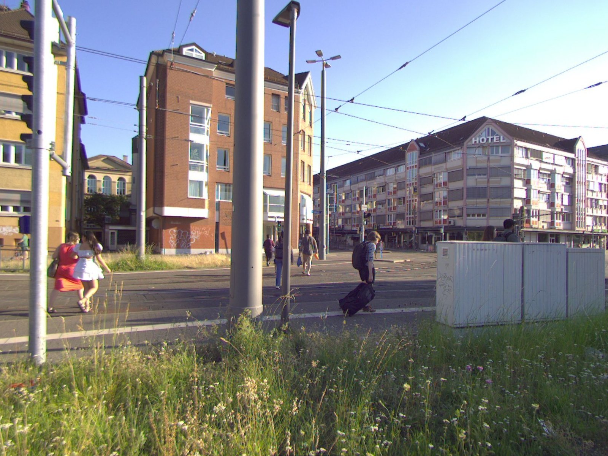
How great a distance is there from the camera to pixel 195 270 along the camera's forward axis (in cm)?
1472

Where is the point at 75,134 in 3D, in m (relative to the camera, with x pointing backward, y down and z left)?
(-40.50, -9.60, 24.47)

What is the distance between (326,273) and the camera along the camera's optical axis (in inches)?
566

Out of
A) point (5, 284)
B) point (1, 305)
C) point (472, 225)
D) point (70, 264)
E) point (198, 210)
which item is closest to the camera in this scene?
point (70, 264)

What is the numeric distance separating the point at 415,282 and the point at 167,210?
26.1m

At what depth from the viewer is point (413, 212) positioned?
67743 millimetres

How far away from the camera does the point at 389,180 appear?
7456 centimetres

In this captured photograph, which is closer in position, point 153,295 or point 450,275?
point 450,275

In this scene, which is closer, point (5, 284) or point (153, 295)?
point (153, 295)

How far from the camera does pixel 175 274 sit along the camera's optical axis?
528 inches

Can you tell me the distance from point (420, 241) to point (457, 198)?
1102 cm

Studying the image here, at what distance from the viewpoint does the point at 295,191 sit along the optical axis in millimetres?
39786

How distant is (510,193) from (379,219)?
2754cm

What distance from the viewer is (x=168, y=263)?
57.2 ft

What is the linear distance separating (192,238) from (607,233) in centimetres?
8001

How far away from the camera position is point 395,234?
2892 inches

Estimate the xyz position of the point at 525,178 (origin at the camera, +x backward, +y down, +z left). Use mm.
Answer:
(-58052, -7382, -34634)

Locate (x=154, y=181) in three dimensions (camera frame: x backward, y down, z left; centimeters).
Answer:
(-3309, -392, 1316)

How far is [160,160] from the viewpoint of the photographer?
33.3 meters

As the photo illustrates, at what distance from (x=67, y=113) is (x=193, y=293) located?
4644 millimetres

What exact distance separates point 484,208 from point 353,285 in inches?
2226

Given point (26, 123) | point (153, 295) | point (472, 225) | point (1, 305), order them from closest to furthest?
point (26, 123), point (1, 305), point (153, 295), point (472, 225)

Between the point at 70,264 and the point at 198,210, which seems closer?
the point at 70,264
